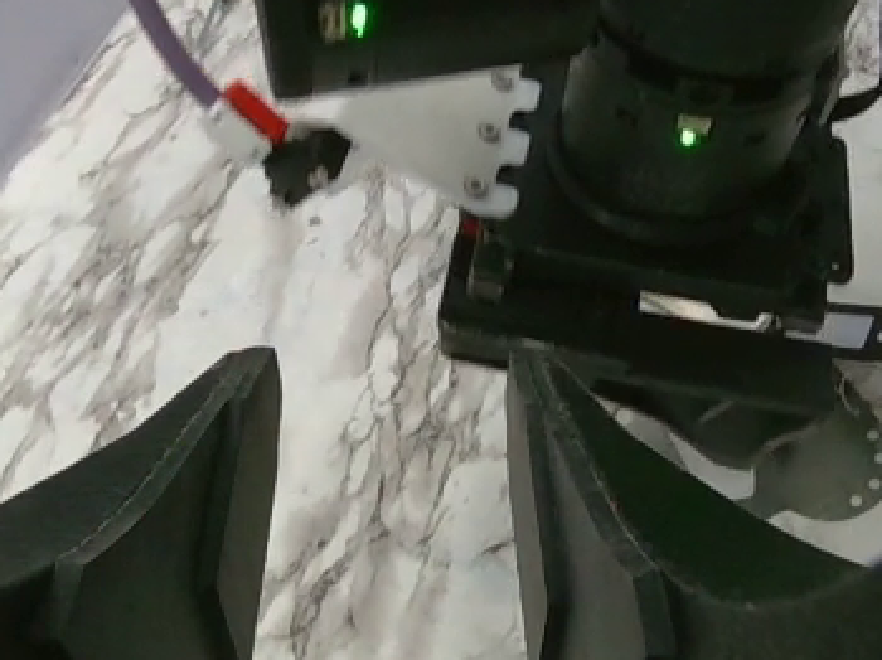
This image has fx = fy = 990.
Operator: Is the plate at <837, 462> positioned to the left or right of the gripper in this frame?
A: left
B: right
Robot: B
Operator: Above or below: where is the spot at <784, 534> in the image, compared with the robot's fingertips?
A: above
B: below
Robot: B
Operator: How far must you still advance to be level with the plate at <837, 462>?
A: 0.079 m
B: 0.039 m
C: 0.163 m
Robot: A
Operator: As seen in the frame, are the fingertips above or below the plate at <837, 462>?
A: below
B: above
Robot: B
